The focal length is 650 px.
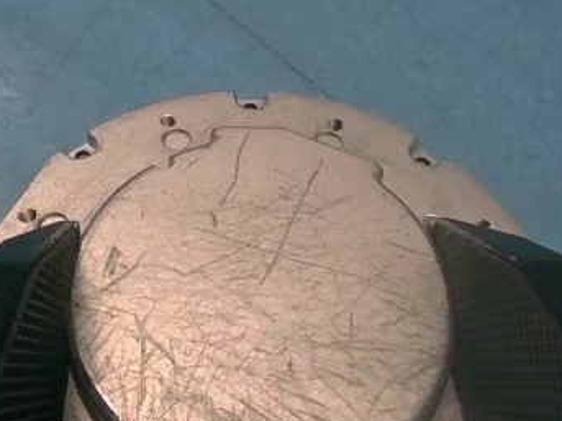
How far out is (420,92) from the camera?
0.188m

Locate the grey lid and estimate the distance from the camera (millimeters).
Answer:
(261, 300), 96 millimeters

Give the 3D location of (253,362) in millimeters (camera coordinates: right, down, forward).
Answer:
(-4, 21, 90)

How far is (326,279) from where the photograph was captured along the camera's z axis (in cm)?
9.9

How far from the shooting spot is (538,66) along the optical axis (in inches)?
7.87

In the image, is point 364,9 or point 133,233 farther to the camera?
point 364,9

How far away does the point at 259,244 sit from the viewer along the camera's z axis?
102mm

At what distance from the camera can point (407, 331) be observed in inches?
3.79

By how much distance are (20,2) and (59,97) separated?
0.043m

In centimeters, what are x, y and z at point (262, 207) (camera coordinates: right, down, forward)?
(-0.3, -0.1, 10.6)

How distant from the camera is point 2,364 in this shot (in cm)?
6.5

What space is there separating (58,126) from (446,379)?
0.115m

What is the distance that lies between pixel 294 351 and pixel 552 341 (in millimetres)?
32

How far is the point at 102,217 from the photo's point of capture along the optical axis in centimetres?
10.3

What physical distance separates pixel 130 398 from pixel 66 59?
0.122 m

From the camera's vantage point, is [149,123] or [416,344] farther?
[149,123]

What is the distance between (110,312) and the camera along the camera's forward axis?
0.304 feet

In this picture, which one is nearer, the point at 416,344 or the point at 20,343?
the point at 20,343
